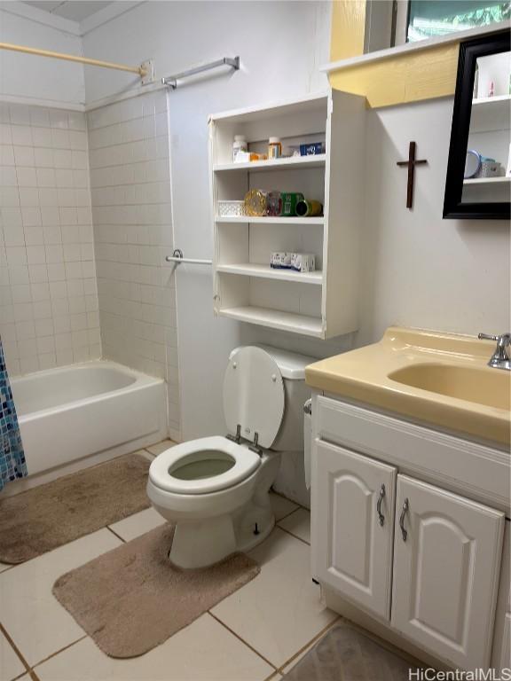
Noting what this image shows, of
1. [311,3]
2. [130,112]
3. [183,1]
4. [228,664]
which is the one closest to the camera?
[228,664]

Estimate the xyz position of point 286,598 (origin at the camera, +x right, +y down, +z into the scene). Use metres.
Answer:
(0.11, 0.92, 1.81)

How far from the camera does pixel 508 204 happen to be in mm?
1486

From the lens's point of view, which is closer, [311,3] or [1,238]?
[311,3]

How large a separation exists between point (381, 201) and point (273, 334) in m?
0.77

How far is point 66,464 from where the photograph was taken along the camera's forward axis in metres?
2.61

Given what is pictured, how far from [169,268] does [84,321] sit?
0.91m

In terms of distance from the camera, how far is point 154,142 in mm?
2672

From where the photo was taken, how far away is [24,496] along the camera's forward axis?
2.43 meters

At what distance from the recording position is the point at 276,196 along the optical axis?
2.03 metres

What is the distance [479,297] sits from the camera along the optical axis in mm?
1633

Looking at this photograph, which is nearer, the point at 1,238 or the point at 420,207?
the point at 420,207

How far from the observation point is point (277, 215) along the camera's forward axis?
2.01 m

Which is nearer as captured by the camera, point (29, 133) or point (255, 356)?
point (255, 356)

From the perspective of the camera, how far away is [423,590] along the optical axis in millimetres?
1372

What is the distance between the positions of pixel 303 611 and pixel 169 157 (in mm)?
2157

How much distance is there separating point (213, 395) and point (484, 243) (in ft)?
5.11

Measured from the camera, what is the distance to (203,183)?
2.45 meters

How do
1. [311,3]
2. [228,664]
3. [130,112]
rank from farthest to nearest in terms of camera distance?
1. [130,112]
2. [311,3]
3. [228,664]

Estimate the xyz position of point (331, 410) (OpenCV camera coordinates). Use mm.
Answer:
(227, 211, 1513)

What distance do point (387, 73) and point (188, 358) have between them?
167cm

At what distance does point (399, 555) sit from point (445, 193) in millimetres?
1101

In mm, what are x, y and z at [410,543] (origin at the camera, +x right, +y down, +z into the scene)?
(421, 552, 1376)
